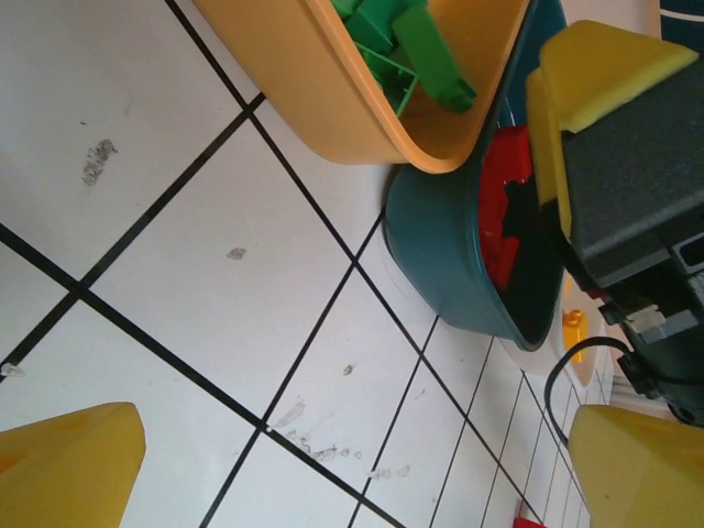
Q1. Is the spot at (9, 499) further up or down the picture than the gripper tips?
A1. Down.

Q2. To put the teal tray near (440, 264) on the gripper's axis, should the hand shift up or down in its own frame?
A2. Down.

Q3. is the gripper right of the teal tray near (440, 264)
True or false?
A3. false

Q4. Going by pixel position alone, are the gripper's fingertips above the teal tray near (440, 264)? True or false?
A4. False.

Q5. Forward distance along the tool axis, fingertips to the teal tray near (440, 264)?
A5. 15.1 centimeters forward.

